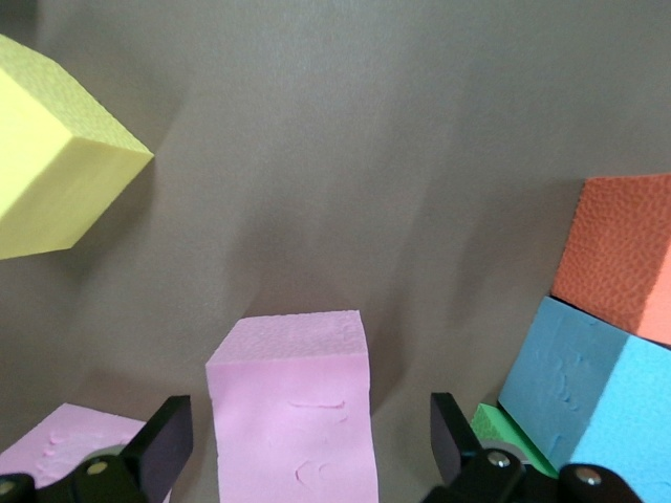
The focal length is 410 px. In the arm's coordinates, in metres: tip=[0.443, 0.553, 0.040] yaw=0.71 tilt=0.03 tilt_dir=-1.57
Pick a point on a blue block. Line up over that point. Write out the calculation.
Blue block: at (588, 385)
Where the gripper would land: (311, 400)
Offset right in the image: about 0.108 m
Offset up in the image: about 0.009 m
Image right, in the arm's axes = (cos(yaw), sin(yaw)) = (cos(0.71), sin(0.71)) = (0.758, 0.652)
Image up, in the arm's axes = (-sin(yaw), cos(yaw)) = (-0.652, 0.758)
Move = offset right * image right + offset up * image up = 0.108 * (0.758, 0.652) + 0.009 * (-0.652, 0.758) = (0.076, 0.077) m
New position = tip + move = (0.443, 0.553) + (0.076, 0.077) = (0.519, 0.630) m
Length of the move = sqrt(0.076^2 + 0.077^2) = 0.108 m
Lined up before the move (within 0.02 m)? 0.108 >= 0.02, so no
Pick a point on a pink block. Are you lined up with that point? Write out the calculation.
Pink block: at (287, 376)
Where the gripper would land: (311, 400)
Offset right in the image: about -0.006 m
Offset up in the image: about 0.019 m
Image right, in the arm's axes = (cos(yaw), sin(yaw)) = (cos(0.71), sin(0.71)) = (0.758, 0.652)
Image up, in the arm's axes = (-sin(yaw), cos(yaw)) = (-0.652, 0.758)
Move = offset right * image right + offset up * image up = -0.006 * (0.758, 0.652) + 0.019 * (-0.652, 0.758) = (-0.017, 0.010) m
New position = tip + move = (0.443, 0.553) + (-0.017, 0.010) = (0.426, 0.563) m
Length of the move = sqrt((-0.017)^2 + 0.010^2) = 0.01972 m
Lined up (within 0.02 m)? 0.01972 < 0.02, so yes
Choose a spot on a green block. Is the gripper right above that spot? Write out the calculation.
Green block: at (493, 424)
Where the gripper would land: (311, 400)
Offset right in the image: about 0.084 m
Offset up in the image: about -0.027 m
Image right, in the arm's axes = (cos(yaw), sin(yaw)) = (cos(0.71), sin(0.71)) = (0.758, 0.652)
Image up, in the arm's axes = (-sin(yaw), cos(yaw)) = (-0.652, 0.758)
Move = offset right * image right + offset up * image up = 0.084 * (0.758, 0.652) + (-0.027) * (-0.652, 0.758) = (0.081, 0.034) m
New position = tip + move = (0.443, 0.553) + (0.081, 0.034) = (0.524, 0.587) m
Length of the move = sqrt(0.081^2 + 0.034^2) = 0.088 m
Lined up (within 0.02 m)? 0.088 >= 0.02, so no
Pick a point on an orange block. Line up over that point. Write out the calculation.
Orange block: at (613, 275)
Where the gripper would land: (311, 400)
Offset right in the image: about 0.123 m
Offset up in the image: about 0.048 m
Image right, in the arm's axes = (cos(yaw), sin(yaw)) = (cos(0.71), sin(0.71)) = (0.758, 0.652)
Image up, in the arm's axes = (-sin(yaw), cos(yaw)) = (-0.652, 0.758)
Move = offset right * image right + offset up * image up = 0.123 * (0.758, 0.652) + 0.048 * (-0.652, 0.758) = (0.062, 0.117) m
New position = tip + move = (0.443, 0.553) + (0.062, 0.117) = (0.505, 0.670) m
Length of the move = sqrt(0.062^2 + 0.117^2) = 0.132 m
Lined up before the move (within 0.02 m)? 0.132 >= 0.02, so no
